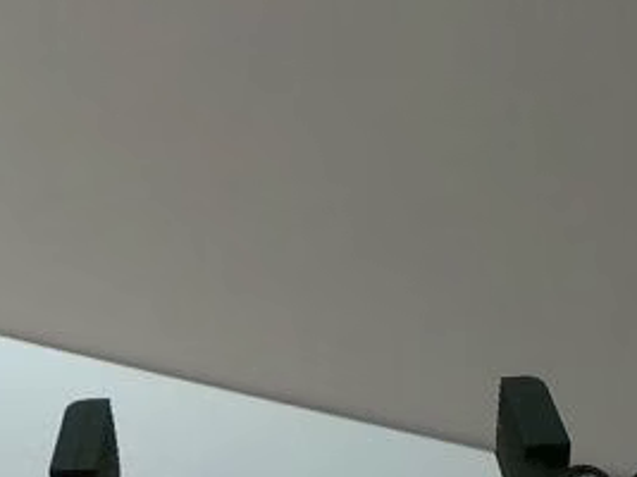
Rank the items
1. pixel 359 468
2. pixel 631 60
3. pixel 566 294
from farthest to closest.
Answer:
pixel 359 468 > pixel 566 294 > pixel 631 60

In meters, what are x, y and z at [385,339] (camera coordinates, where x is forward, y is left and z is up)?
(0.417, -0.029, -0.043)

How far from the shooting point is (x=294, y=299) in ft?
1.39

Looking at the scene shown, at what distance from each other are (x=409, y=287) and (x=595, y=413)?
9.1cm

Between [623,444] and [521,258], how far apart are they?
3.55 inches

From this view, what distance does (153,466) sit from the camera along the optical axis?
416 millimetres

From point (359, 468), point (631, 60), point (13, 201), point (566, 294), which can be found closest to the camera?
point (631, 60)

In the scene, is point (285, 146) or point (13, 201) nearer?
point (285, 146)

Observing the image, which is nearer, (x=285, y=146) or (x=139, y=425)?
(x=285, y=146)

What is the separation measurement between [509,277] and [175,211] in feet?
0.49

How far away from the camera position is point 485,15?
1.124ft

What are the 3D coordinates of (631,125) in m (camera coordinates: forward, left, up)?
(0.342, -0.113, 0.042)

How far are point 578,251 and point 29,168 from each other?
25.3cm

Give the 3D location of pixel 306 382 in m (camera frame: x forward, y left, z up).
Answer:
(0.441, 0.006, -0.065)

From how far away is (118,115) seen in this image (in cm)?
41.5

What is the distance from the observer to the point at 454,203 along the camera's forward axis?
0.38m

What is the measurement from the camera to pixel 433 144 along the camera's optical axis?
371mm

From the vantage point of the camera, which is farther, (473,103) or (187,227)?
(187,227)

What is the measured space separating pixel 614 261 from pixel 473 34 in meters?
0.10

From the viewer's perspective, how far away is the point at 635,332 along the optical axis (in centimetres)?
37.7

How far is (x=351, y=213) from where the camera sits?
1.301 feet

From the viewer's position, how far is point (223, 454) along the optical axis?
0.42m

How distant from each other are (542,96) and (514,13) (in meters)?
0.03
